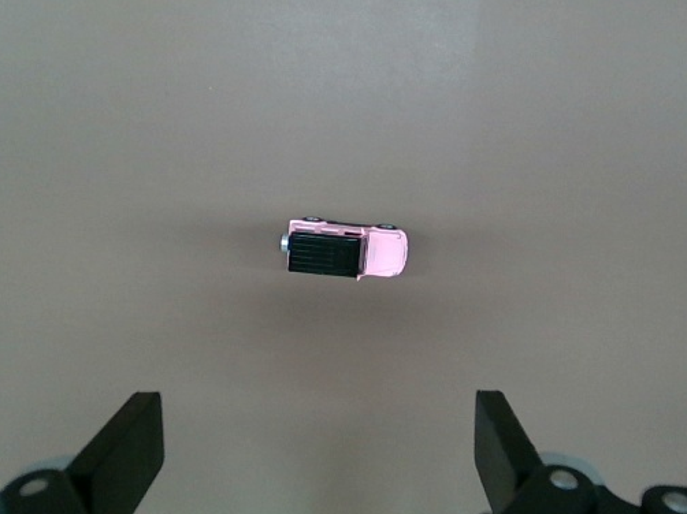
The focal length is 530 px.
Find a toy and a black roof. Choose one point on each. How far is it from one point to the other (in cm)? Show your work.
Toy: pixel (356, 250), depth: about 52.7 cm
Black roof: pixel (314, 253), depth: about 52.8 cm
Gap in the image plane: about 4.2 cm
Depth gap = 52.8 - 52.7 = 0.1 cm
Total distance = sqrt(gap in the image plane^2 + depth gap^2) = sqrt(4.2^2 + 0.1^2) = 4.2 cm
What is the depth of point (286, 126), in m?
0.559
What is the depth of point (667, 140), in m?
0.556
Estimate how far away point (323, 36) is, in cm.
54.3
